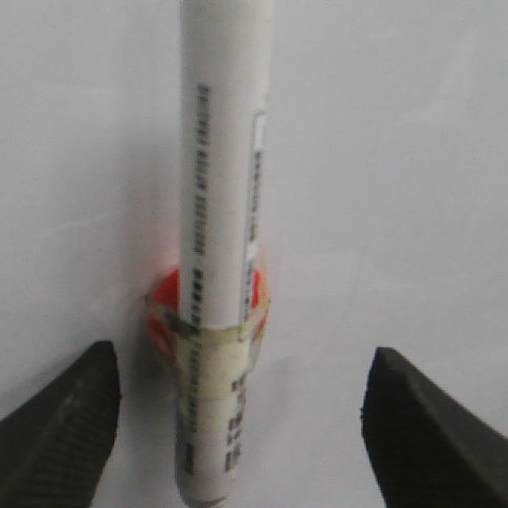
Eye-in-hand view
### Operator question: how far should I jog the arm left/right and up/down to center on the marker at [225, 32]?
0.3 centimeters to the left, 7.2 centimeters up.

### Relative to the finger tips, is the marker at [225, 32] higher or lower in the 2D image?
Higher.

